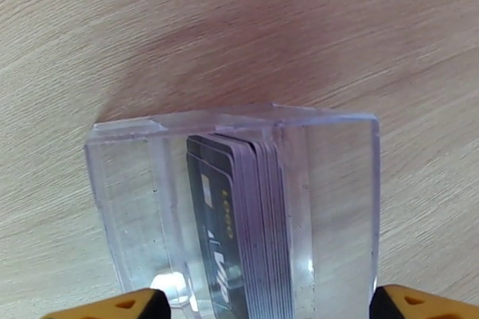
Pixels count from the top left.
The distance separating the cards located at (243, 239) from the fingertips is 23 mm.
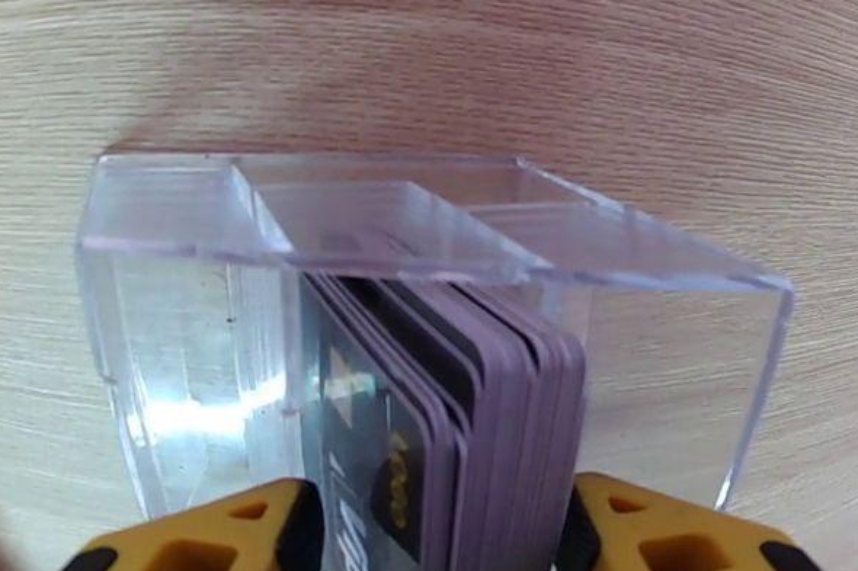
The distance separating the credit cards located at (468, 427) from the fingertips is 34 mm.
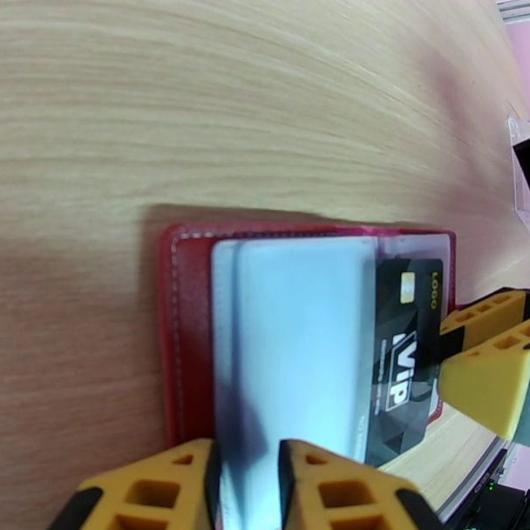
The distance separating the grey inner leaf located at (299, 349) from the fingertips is 32 mm.
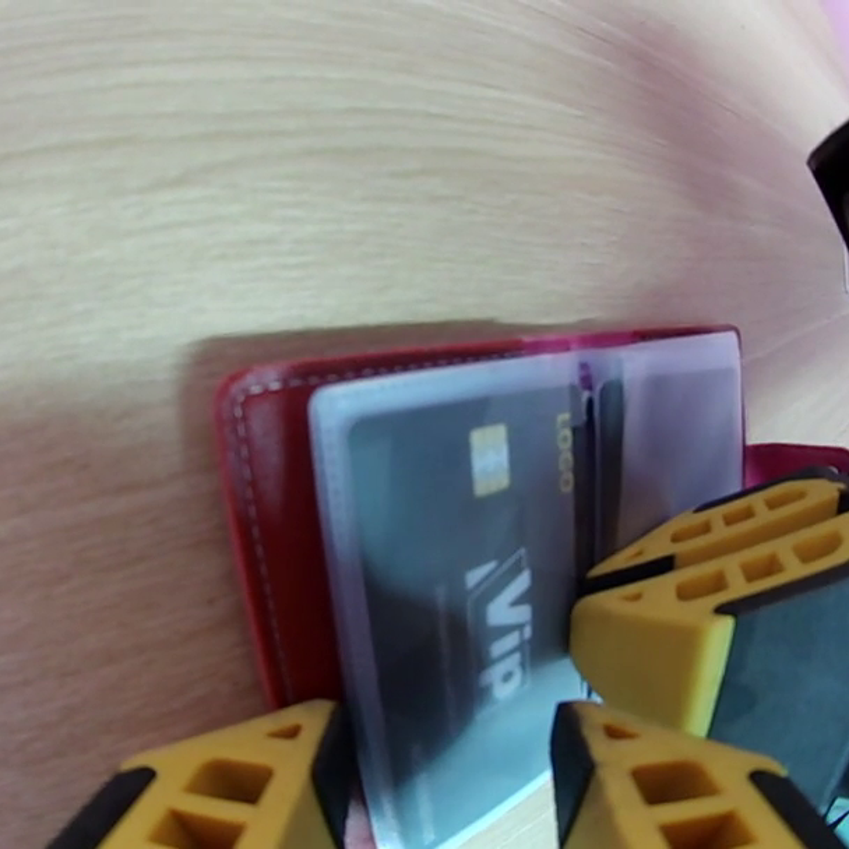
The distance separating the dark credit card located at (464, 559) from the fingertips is 29 mm.
